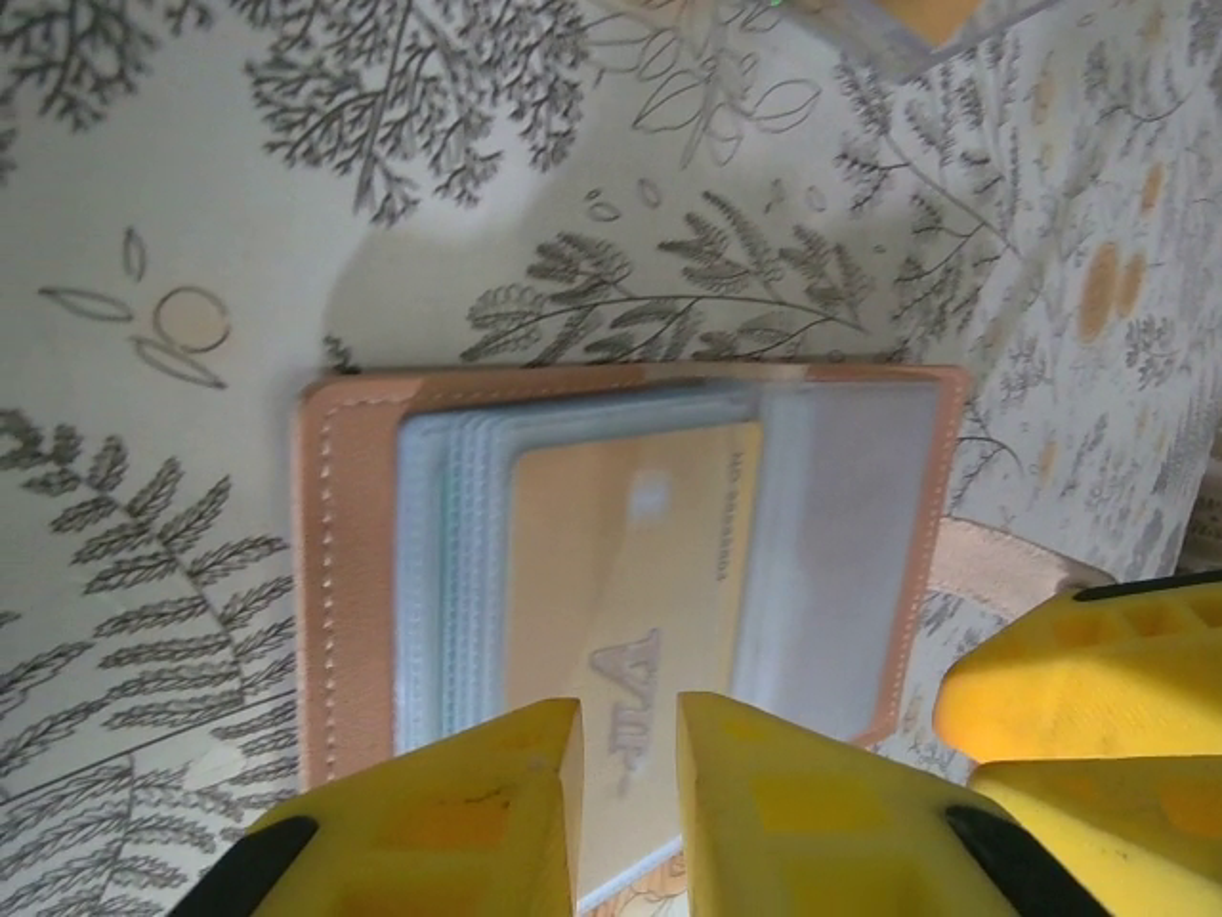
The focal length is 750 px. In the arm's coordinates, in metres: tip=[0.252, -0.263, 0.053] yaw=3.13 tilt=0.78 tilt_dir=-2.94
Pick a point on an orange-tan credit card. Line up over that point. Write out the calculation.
Orange-tan credit card: pixel (631, 554)
Going straight down, the gripper lands at: (521, 660)
Gap right in the image ≈ 0.022 m
Gap up in the image ≈ 0.010 m
Image right, in the arm's axes = (cos(yaw), sin(yaw)) = (cos(3.13), sin(3.13)) = (-1.000, 0.012)
Image up, in the arm's axes = (-sin(yaw), cos(yaw)) = (-0.012, -1.000)
Move = gap right × image right + gap up × image up = 0.022 × (-1.000, 0.012) + 0.010 × (-0.012, -1.000) = (-0.022, -0.010) m
New position = tip + move = (0.252, -0.263) + (-0.022, -0.010) = (0.230, -0.273) m
Distance to move = √((-0.022)² + (-0.010)²) = 0.024 m
Lined up already (within 0.02 m)? 0.024 ≥ 0.02, so no
